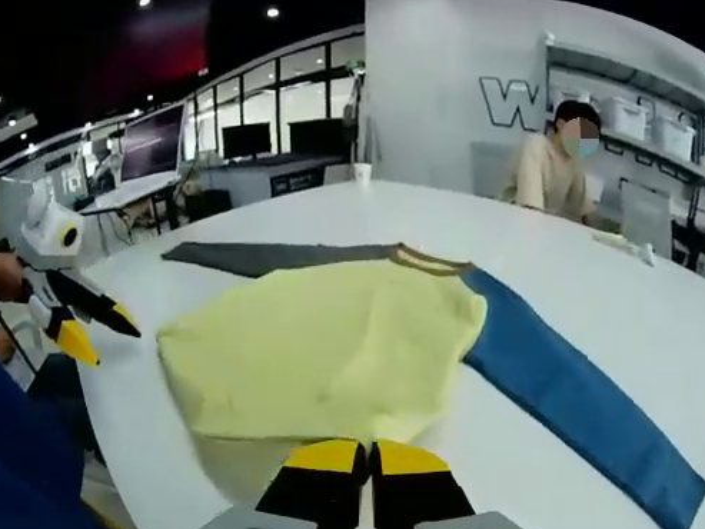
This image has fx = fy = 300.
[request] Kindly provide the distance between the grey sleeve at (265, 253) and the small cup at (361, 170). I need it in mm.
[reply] 778 mm
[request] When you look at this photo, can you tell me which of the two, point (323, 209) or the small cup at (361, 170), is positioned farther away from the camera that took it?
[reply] The small cup at (361, 170)
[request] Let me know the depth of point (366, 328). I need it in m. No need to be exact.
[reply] 0.32 m
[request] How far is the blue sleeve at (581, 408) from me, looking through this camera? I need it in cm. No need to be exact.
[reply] 20 cm
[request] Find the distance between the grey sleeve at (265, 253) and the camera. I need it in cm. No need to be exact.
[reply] 53 cm
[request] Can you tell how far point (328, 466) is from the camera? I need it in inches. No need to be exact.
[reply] 3 in
